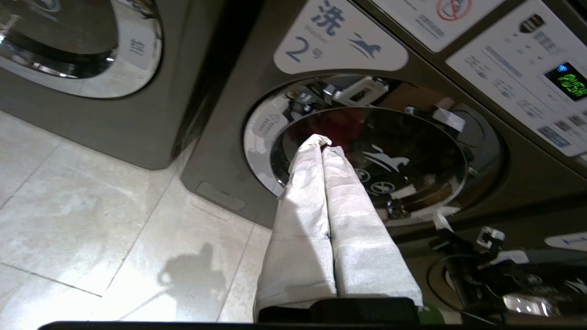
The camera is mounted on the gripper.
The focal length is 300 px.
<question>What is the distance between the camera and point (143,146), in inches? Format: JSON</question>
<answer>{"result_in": 34.6}</answer>
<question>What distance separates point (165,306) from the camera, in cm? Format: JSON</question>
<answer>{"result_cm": 91.1}</answer>
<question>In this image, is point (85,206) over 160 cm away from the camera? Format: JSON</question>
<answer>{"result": false}</answer>
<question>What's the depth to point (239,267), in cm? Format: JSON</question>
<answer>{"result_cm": 105.8}</answer>
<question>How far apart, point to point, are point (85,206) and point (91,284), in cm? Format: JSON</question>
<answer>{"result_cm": 24.3}</answer>
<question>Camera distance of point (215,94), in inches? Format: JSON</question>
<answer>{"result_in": 24.9}</answer>
